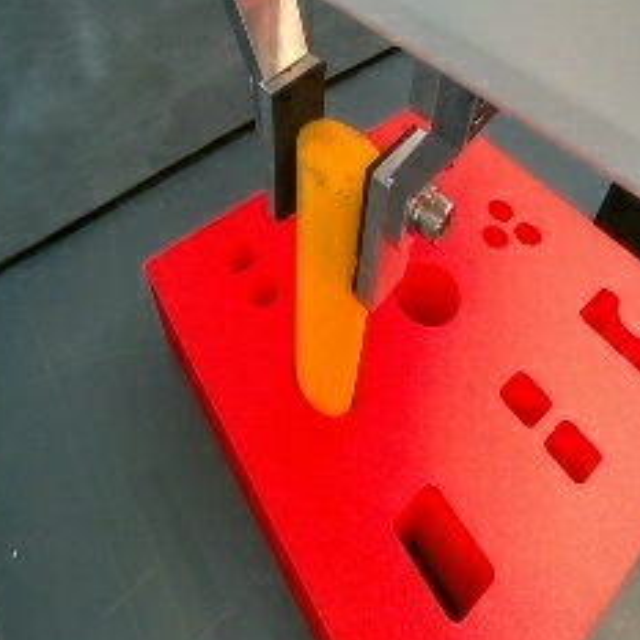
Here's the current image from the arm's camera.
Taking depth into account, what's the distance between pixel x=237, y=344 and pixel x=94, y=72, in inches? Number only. 9.3
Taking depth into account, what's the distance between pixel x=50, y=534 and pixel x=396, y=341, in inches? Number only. 7.6
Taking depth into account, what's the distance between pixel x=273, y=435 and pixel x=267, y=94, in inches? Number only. 4.3
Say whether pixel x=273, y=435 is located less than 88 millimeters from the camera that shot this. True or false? false
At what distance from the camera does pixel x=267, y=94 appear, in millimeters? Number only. 126
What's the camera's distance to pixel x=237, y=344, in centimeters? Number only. 21.6
